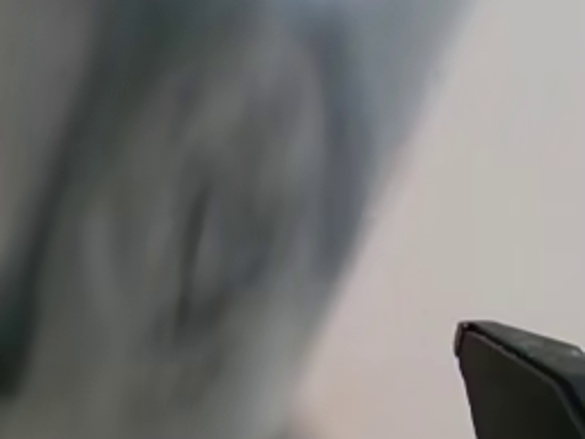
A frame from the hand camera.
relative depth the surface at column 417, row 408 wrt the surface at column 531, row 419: 48 millimetres
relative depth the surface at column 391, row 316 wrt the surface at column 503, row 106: -46 millimetres
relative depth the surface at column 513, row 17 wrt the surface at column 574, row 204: 41 millimetres
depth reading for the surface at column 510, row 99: 215 millimetres
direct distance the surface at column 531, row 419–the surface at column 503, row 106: 118 millimetres
